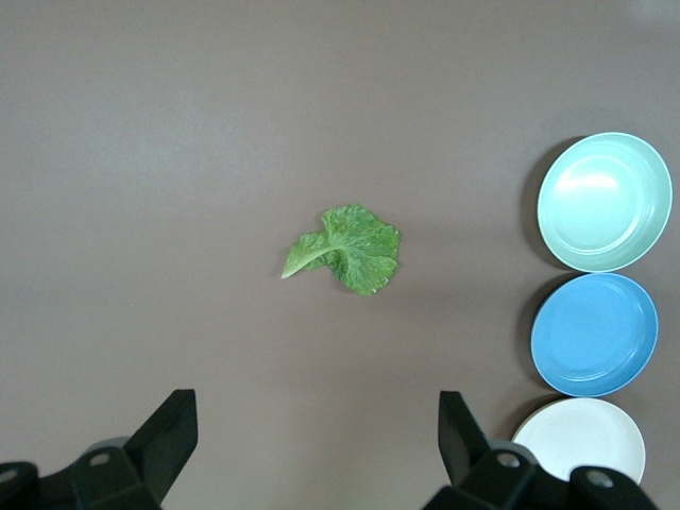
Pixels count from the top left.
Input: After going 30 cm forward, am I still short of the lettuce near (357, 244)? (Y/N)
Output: Y
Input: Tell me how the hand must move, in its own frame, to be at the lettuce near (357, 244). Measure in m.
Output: Move 0.029 m right, 0.046 m up and 0.420 m forward.
